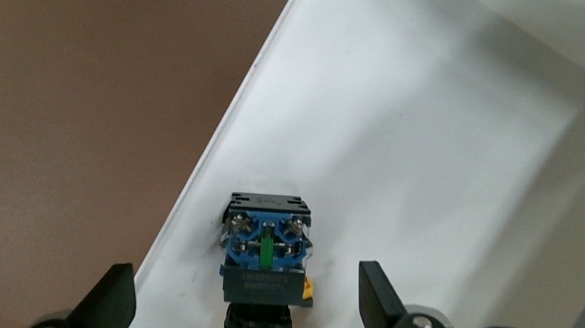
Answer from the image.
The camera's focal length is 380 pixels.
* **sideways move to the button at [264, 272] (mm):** right 8
